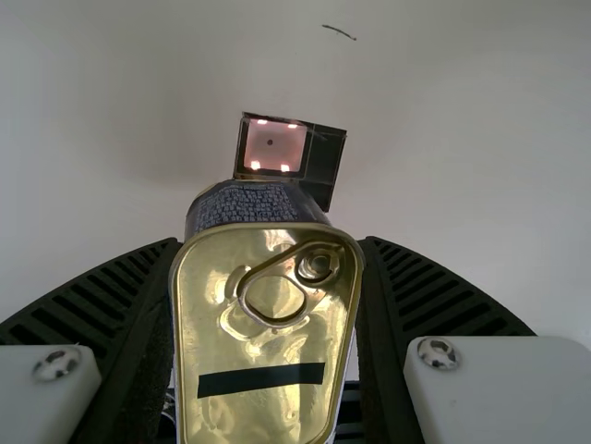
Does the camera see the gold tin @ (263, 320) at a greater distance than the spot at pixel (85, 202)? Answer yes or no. no
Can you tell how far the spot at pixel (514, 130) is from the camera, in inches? Looks like 10.5 inches.
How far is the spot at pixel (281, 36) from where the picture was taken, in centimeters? 20.9 centimeters or so.
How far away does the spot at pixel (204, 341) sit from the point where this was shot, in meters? I'd estimate 0.107 meters.
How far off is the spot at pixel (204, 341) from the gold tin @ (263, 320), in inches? Roughly 0.7 inches in a straight line.
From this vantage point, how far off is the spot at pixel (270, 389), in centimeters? About 11.5 centimeters.
